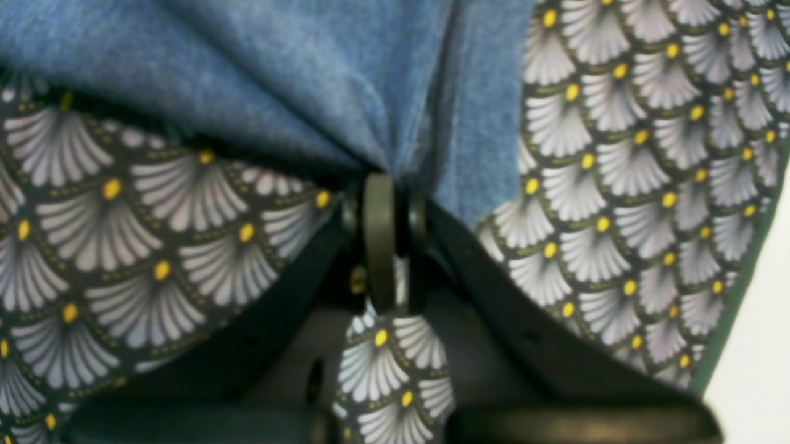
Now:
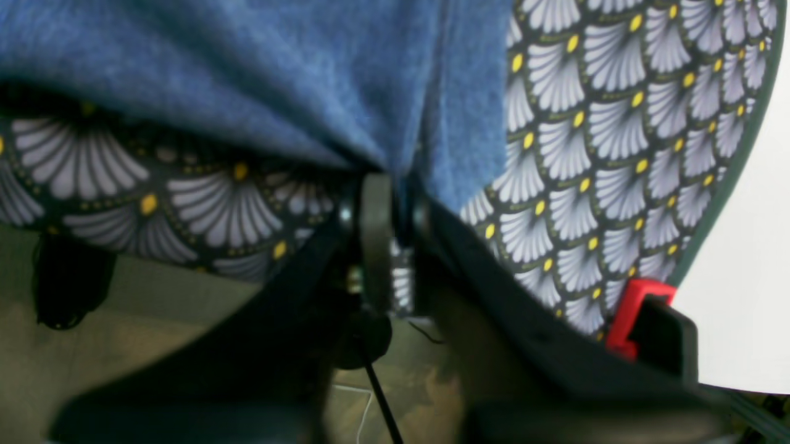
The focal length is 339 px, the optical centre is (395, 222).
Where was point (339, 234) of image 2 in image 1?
on the gripper
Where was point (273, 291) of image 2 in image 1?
on the gripper
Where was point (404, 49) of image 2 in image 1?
moved
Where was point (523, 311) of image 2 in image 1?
on the gripper
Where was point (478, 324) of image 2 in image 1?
on the gripper
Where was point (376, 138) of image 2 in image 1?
moved
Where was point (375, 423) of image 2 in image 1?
out of view
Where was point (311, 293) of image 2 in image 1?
on the gripper
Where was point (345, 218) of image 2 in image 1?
on the gripper
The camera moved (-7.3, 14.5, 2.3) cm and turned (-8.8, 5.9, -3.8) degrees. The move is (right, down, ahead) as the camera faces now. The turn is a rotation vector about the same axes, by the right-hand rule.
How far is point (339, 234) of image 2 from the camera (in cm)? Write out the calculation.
Same point in image 1: it moves with the camera, so can't triangulate
Depth by eye ≈ 8.9 cm
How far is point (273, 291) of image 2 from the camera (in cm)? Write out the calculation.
Same point in image 1: it moves with the camera, so can't triangulate
Depth by eye ≈ 6.9 cm
